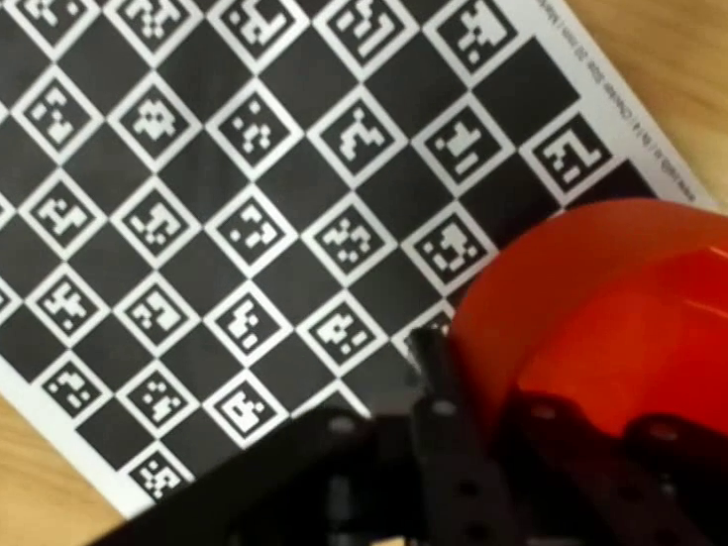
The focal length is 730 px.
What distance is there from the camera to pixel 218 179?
20.3cm

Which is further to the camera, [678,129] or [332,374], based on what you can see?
[332,374]

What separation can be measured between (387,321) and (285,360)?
3.3 centimetres

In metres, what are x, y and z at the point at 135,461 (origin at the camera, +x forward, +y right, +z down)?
(0.232, -0.075, 0.062)

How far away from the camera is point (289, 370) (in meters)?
0.22

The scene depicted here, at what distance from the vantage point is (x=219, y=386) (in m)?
0.22

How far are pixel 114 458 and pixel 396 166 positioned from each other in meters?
0.13

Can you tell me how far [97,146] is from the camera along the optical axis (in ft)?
0.67

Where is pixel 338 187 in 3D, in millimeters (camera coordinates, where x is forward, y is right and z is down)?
(202, -7, -23)

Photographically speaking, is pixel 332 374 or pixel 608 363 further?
pixel 332 374

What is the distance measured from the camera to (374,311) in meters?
0.21

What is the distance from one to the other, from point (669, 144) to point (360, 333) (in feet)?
0.32

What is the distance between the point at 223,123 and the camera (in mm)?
199

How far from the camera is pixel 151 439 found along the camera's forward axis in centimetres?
23.0

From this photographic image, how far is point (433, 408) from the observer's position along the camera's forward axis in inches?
5.00

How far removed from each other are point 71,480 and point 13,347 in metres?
0.05

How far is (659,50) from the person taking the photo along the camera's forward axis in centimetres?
19.2

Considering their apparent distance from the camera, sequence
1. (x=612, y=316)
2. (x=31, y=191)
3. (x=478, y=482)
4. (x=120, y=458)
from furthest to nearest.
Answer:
1. (x=120, y=458)
2. (x=31, y=191)
3. (x=612, y=316)
4. (x=478, y=482)

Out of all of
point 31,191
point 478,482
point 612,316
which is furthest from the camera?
point 31,191

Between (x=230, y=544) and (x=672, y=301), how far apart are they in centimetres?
13.5

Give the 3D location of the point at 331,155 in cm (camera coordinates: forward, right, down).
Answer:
(19.9, -0.9, -3.2)

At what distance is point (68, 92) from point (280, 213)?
67 millimetres

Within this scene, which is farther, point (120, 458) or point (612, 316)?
point (120, 458)
